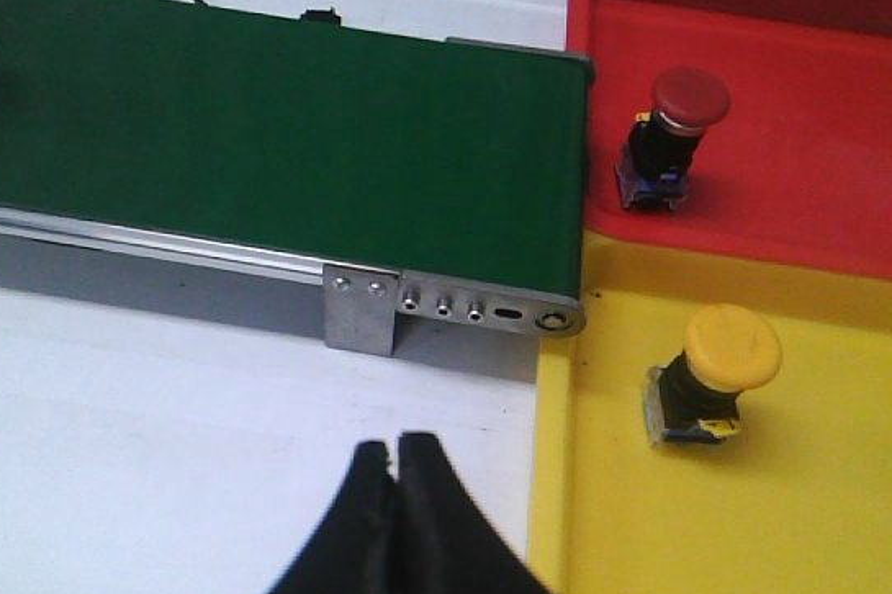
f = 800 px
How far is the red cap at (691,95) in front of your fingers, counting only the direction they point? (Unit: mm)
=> 307 mm
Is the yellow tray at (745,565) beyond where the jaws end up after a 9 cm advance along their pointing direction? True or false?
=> True
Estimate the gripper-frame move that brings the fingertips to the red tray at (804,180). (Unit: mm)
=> 236 mm right / 40 mm down / 367 mm forward
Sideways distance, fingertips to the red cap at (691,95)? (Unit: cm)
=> 14.3 cm right
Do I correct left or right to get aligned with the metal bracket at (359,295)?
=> Left
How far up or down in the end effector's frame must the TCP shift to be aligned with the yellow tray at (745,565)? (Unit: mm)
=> 165 mm down
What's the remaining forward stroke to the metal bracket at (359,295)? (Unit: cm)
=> 23.4 cm
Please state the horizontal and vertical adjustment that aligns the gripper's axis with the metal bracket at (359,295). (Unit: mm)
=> 18 mm left / 60 mm down
